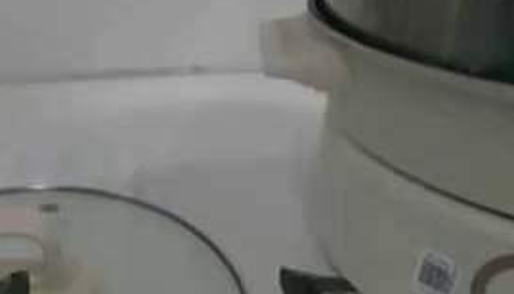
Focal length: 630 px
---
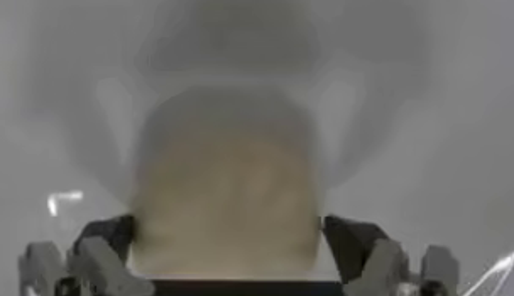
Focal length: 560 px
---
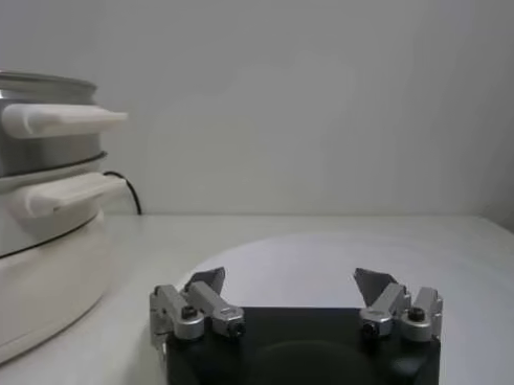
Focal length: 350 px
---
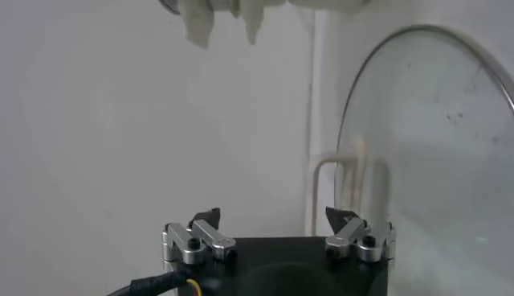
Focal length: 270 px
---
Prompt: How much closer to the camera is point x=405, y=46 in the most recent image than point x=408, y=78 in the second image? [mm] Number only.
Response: 43

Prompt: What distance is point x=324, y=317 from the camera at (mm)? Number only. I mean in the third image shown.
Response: 155

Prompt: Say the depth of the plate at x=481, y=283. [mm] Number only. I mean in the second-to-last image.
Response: 330

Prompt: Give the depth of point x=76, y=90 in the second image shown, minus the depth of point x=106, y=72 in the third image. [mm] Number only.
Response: -406

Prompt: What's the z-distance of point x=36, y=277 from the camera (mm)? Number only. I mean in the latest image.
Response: 689

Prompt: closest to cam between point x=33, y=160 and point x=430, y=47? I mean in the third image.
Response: point x=33, y=160

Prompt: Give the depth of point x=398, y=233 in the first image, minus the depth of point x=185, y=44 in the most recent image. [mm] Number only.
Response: -291

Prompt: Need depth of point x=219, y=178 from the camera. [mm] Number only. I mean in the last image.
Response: 655

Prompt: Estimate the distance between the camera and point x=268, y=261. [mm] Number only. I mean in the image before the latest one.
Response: 401

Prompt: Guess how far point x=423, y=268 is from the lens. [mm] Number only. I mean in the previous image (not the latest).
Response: 373

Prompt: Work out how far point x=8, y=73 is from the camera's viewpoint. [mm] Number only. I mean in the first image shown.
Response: 677

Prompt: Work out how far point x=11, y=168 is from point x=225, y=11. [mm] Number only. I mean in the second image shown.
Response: 115

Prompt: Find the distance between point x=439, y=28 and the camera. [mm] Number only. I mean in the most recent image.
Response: 178

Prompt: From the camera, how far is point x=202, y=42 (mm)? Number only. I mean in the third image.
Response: 595

